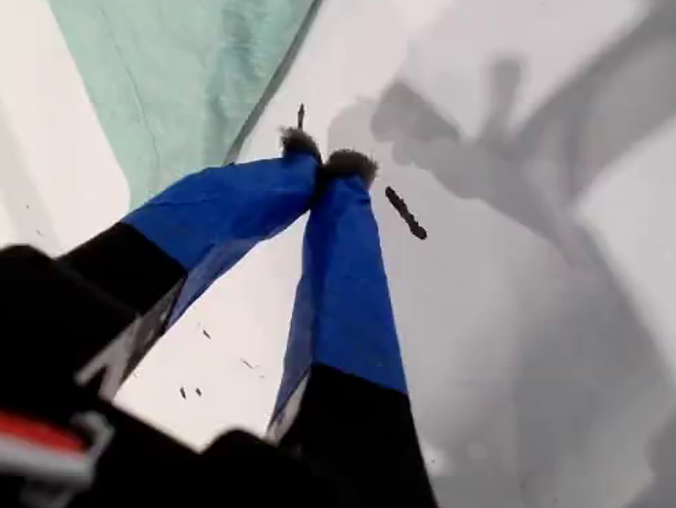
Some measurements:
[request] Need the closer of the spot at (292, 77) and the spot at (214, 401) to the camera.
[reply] spot at (292, 77)
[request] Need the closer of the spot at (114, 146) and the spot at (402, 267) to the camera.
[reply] spot at (402, 267)
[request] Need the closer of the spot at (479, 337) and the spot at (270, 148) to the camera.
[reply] spot at (479, 337)
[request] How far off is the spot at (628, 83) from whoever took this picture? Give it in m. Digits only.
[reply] 0.129
